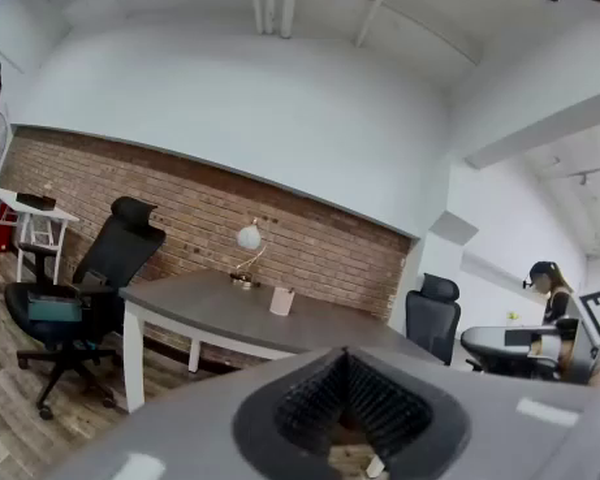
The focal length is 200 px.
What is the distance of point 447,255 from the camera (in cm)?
125.4

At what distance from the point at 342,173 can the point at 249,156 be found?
0.63m

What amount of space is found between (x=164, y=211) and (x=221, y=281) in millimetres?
723

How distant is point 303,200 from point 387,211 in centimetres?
59.9

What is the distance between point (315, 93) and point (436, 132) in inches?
43.86

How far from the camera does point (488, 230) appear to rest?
4.480 feet

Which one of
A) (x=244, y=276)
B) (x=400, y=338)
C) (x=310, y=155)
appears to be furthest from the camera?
(x=310, y=155)

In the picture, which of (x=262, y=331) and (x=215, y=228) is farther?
(x=215, y=228)

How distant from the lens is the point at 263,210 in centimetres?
136.3

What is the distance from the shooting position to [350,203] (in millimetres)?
1276

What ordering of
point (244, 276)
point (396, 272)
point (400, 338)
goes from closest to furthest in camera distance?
point (400, 338) < point (244, 276) < point (396, 272)

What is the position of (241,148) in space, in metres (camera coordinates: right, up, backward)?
(-0.394, 0.595, -1.242)

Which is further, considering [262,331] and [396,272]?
[396,272]

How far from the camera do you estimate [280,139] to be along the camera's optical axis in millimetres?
1267

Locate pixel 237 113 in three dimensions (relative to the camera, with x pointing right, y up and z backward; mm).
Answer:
(-456, 874, -1256)

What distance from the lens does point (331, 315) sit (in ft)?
3.28

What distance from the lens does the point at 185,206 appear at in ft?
4.34

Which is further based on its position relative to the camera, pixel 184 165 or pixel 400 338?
pixel 184 165

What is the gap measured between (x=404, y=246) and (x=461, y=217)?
1.623 ft

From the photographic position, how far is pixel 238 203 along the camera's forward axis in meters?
1.35

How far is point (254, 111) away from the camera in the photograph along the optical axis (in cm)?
126.7

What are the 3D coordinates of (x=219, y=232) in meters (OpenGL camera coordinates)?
(-0.551, 0.056, -1.330)

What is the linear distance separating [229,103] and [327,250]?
127.1cm
